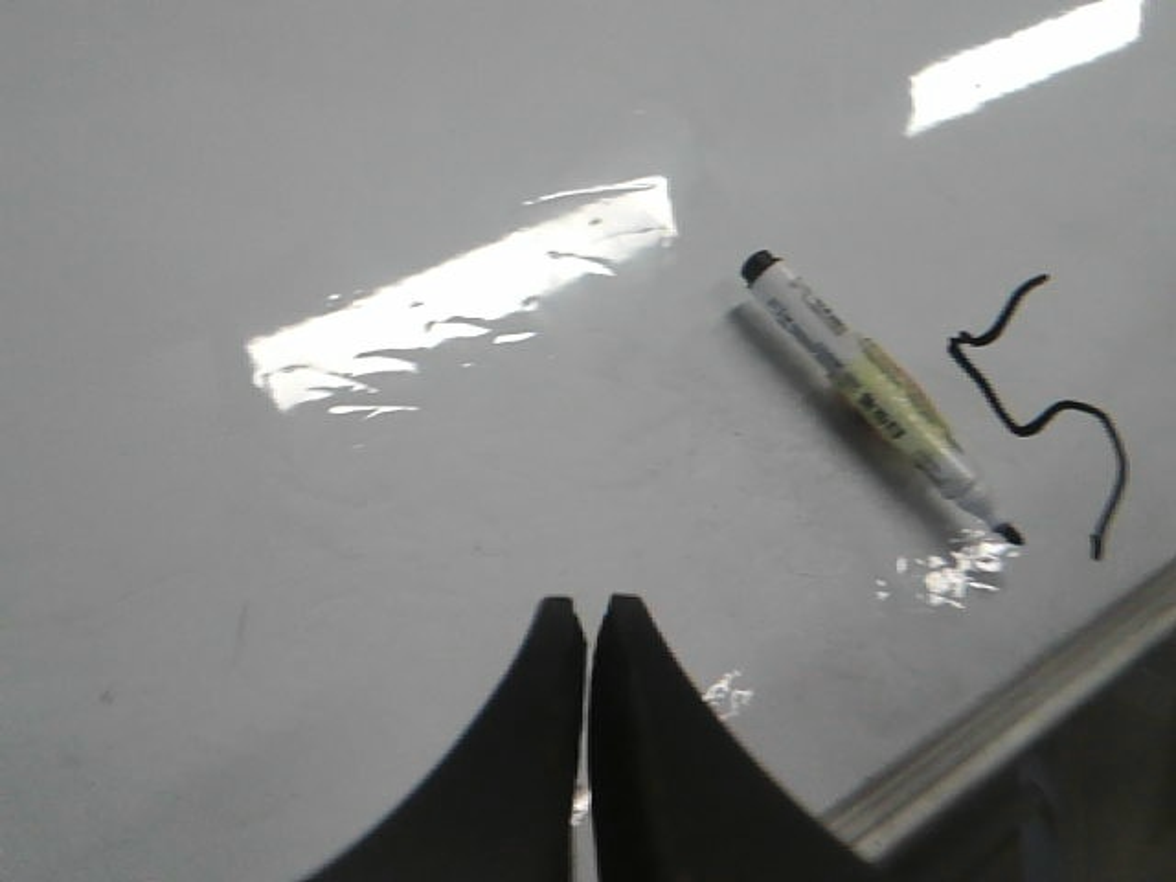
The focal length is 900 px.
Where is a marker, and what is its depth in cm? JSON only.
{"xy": [868, 377], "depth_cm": 30.4}
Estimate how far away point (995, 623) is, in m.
0.301
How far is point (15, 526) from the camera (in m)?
0.251
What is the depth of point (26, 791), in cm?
22.7
